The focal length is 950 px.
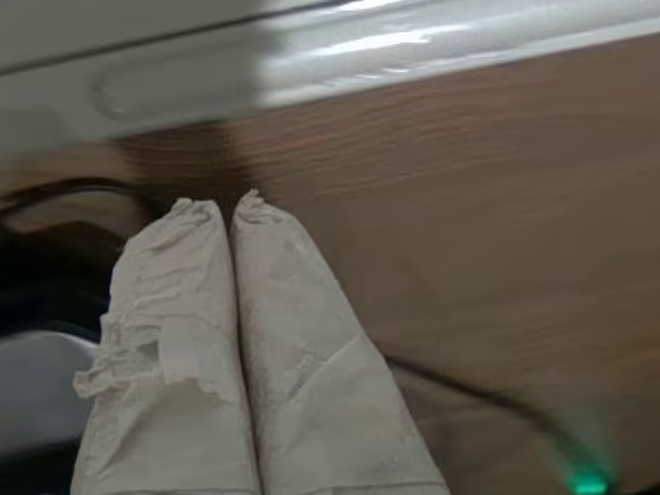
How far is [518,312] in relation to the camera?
0.932 metres

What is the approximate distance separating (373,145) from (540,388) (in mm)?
306

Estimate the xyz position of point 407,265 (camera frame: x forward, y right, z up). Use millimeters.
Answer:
(901, 67, -18)

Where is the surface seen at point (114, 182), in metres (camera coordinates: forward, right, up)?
(0.840, -0.195, 0.059)

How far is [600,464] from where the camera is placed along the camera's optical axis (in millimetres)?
1015

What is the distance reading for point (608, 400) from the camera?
3.218 ft

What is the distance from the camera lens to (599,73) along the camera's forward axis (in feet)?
2.755

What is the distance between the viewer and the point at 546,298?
92.6 cm

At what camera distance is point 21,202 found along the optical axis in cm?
83.3

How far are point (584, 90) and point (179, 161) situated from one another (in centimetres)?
34.5

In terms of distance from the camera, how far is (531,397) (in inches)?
38.38

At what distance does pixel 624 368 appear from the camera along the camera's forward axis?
0.967 m

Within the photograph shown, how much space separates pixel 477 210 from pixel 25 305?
42.1 cm

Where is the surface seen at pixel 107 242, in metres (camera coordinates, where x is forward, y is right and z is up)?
(0.846, -0.204, 0.005)

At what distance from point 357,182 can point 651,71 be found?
0.251 m

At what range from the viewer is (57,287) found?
2.184 feet
